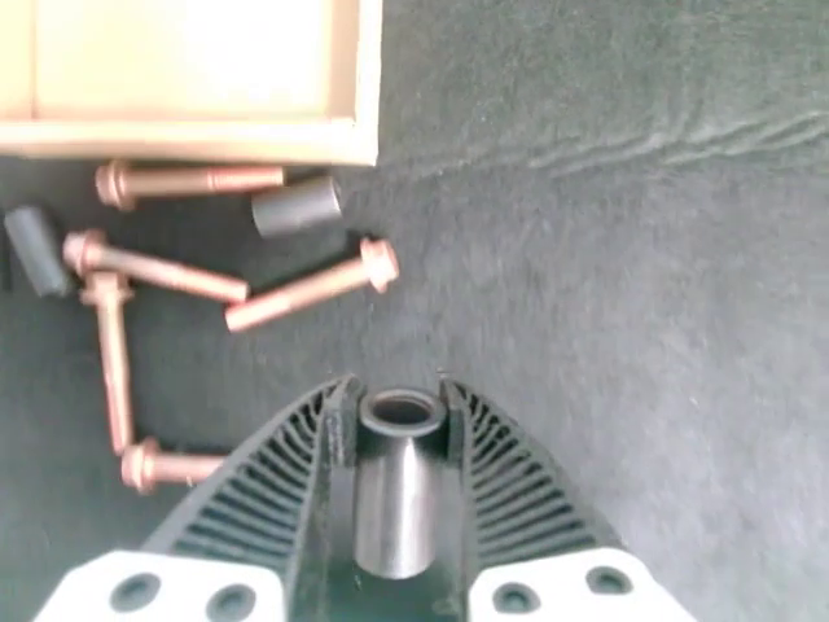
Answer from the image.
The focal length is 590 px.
Suppose the image is a map with north at the bottom. Is the metal sleeve @ x=391, y=486 north of the loose dark sleeve @ x=295, y=206?
Answer: yes
Relative to the loose dark sleeve @ x=295, y=206, does the metal sleeve @ x=391, y=486 belong to the background or the foreground of the shot?
Answer: the foreground
